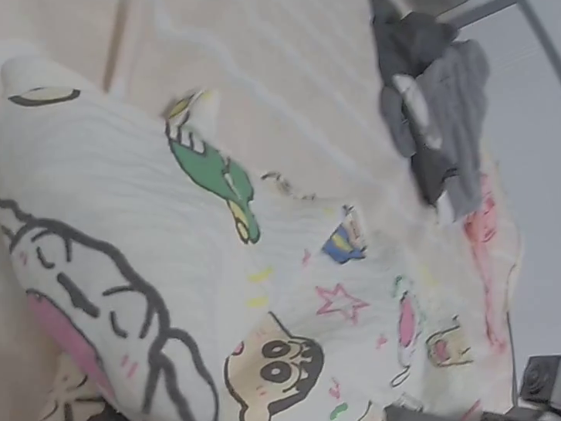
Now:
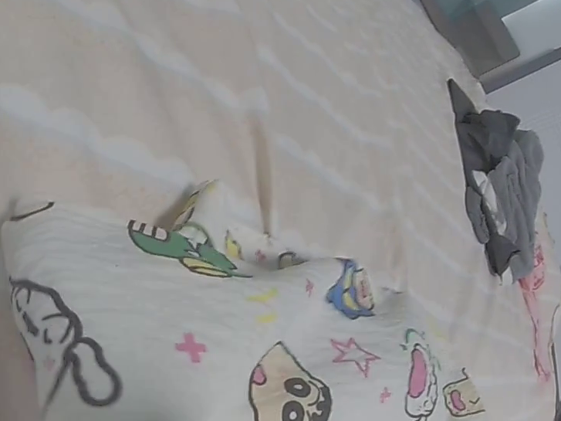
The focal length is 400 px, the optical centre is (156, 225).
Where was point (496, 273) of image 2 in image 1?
[429, 203]
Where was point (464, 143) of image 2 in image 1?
[383, 41]
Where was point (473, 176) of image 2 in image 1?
[394, 79]
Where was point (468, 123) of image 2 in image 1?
[391, 24]
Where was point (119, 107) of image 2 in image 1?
out of view
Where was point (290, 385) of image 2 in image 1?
moved
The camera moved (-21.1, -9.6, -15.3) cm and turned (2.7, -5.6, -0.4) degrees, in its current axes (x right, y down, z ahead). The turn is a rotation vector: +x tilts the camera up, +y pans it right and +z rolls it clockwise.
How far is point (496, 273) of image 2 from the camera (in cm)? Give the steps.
Match in image 1: (429, 203)
Lens distortion: too large to triangulate
Estimated depth ≈ 61.8 cm
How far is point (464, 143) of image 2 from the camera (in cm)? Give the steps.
Match in image 1: (383, 41)
Lens distortion: too large to triangulate
Estimated depth ≈ 68.2 cm
